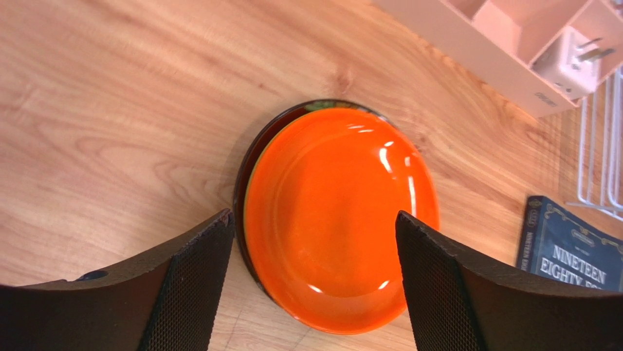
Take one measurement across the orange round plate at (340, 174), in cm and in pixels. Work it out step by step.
Real span ≈ 14.8 cm
Edge pixels: (295, 317), (379, 117)
Span in pixels = sqrt((379 - 295)^2 + (317 - 117)^2) = 217 px
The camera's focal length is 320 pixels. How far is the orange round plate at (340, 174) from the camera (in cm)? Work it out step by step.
Depth = focal length * real span / span in pixels = 320 * 14.8 / 217 = 21.8 cm
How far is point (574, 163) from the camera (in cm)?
39.0
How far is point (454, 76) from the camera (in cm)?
31.9
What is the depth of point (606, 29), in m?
0.305
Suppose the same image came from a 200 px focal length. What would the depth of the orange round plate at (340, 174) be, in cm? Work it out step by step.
Depth = focal length * real span / span in pixels = 200 * 14.8 / 217 = 13.6 cm
